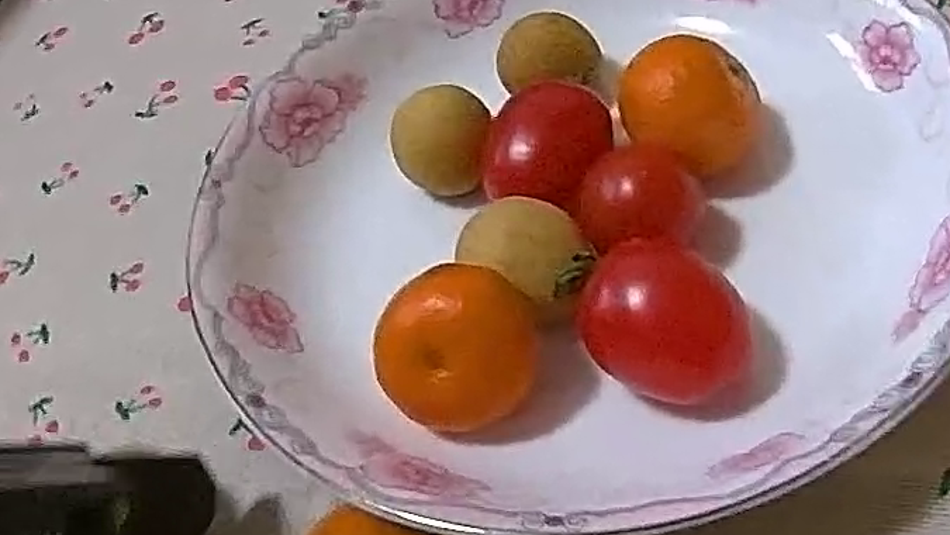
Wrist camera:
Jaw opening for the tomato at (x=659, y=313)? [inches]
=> 1.4
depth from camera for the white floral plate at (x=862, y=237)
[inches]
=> 9.0
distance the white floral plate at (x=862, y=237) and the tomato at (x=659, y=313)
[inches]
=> 2.4
